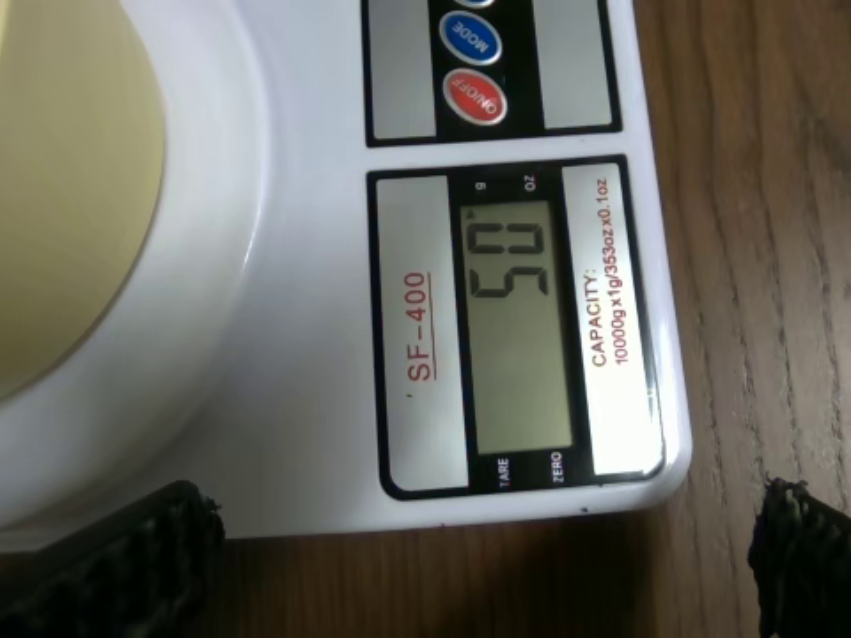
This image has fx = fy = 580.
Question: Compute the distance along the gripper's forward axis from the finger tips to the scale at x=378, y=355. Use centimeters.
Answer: 3.0 centimeters

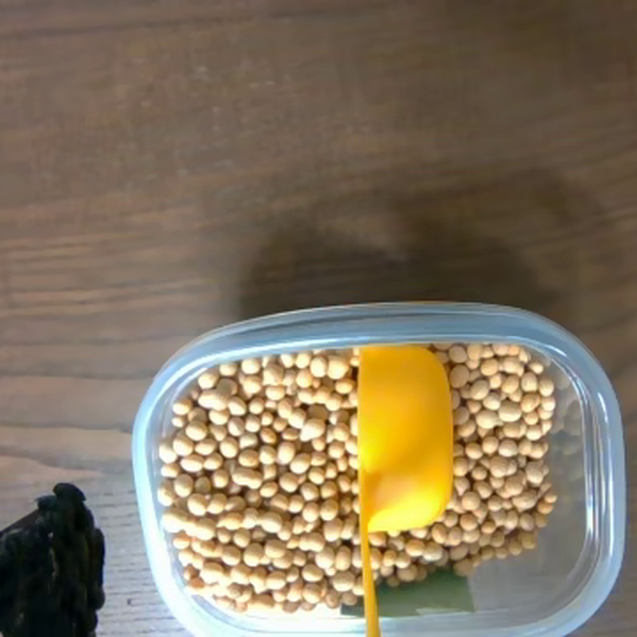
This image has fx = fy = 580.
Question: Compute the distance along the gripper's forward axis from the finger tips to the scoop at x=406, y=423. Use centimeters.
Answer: 9.0 centimeters

